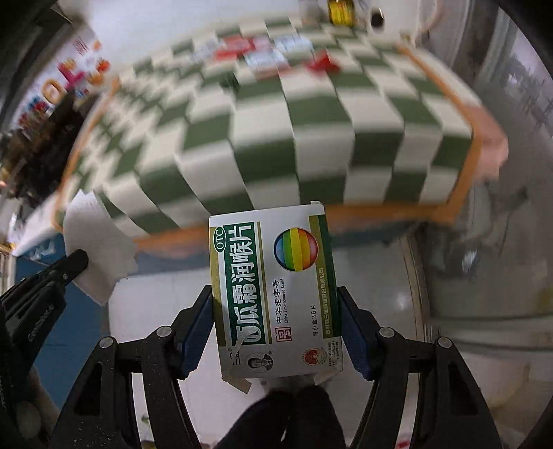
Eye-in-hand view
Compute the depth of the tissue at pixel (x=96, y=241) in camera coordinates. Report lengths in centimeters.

16 cm

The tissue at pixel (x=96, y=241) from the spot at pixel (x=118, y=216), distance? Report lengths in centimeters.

19 cm

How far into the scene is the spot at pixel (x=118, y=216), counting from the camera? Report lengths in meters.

0.31 m

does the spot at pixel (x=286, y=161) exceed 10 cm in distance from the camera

yep

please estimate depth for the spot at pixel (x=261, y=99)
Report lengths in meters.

0.26 m

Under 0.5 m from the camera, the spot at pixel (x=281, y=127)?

yep

